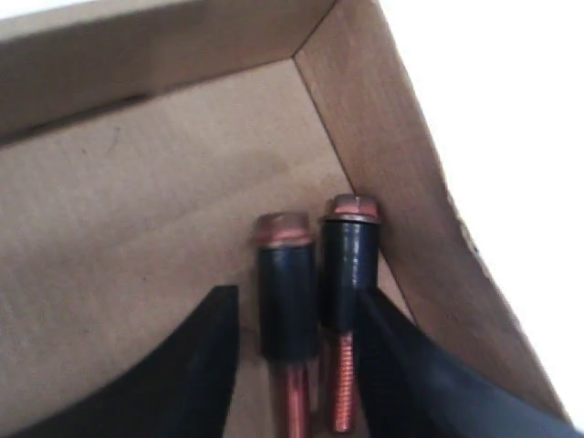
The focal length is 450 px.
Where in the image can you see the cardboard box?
[392,182]

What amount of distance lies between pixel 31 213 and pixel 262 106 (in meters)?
0.08

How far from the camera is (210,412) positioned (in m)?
0.09

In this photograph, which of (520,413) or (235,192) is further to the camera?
(235,192)

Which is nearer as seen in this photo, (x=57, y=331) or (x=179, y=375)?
(x=179, y=375)

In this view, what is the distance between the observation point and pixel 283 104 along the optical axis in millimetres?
169

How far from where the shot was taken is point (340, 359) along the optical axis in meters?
0.14

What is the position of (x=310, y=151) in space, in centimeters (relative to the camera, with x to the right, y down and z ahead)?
(0.7, -1.8, 17.0)

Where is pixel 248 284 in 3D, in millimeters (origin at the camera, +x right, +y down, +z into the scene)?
(-15, 28, 150)

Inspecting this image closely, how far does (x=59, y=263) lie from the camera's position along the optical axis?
12.9 cm

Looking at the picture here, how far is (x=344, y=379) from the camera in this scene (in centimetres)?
13.7

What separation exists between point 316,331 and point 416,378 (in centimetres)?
6.2

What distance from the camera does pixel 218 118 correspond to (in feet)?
0.52

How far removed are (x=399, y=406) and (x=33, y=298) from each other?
10.1cm

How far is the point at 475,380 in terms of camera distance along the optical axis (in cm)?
7.4

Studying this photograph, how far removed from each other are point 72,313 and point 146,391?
2.72 inches

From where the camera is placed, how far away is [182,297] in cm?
14.1
